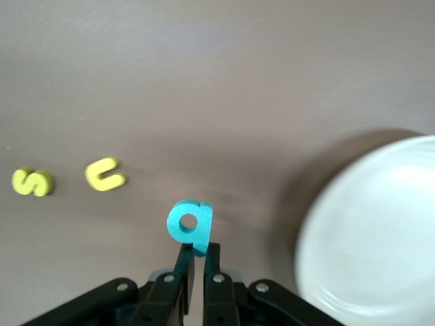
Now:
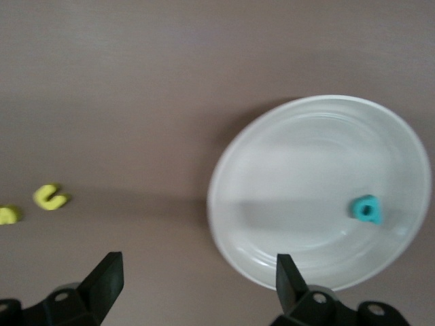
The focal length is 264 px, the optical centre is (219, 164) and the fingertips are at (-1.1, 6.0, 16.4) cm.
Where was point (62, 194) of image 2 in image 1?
[120, 174]
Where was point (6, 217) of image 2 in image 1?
[33, 186]
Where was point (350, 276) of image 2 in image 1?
out of view
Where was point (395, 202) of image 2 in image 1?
out of view
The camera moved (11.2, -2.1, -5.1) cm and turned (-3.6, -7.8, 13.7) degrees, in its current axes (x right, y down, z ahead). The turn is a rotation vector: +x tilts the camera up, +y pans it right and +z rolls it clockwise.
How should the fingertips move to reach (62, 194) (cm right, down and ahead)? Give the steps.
Same point in image 1: (120, 174)
Lens distortion: small
With the camera's turn undone = (120, 174) rotated by (3.6, 7.8, -13.7) degrees = (162, 175)
Shift in x = 162 - 62 = 100 px
Pixels from centre = 162 - 219 = -57 px
Depth = (focal length * move right - pixels from centre * move ahead) / shift = (264 * 11.2 - (-57) * (-5.1)) / 100 = (2956.8 - 290.7) / 100 = 2666.1 / 100 = 26.7 cm
Right of the camera = (x - centre x) * depth / focal length = (62 - 219) * 26.7 / 264 = -15.9 cm
Down from the camera = (y - centre y) * depth / focal length = (194 - 164) * 26.7 / 264 = 3.0 cm
Offset = (right, down, depth) - fingertips = (-15.9, 3.0, 26.7) - (-1.1, 6.0, 16.4) = (-14.8, -3.0, 10.3) cm
Would closing now pinch that exact spot? no
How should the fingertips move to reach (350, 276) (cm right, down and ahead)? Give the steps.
Same point in image 1: out of view, so can't triangulate
Depth by eye ~ 27.1 cm
Right of the camera ~ 13.6 cm
Down from the camera ~ 11.7 cm
Offset = (right, down, depth) - fingertips = (13.6, 11.7, 27.1) - (-1.1, 6.0, 16.4) = (14.7, 5.7, 10.7) cm
Would closing now pinch that exact spot? no
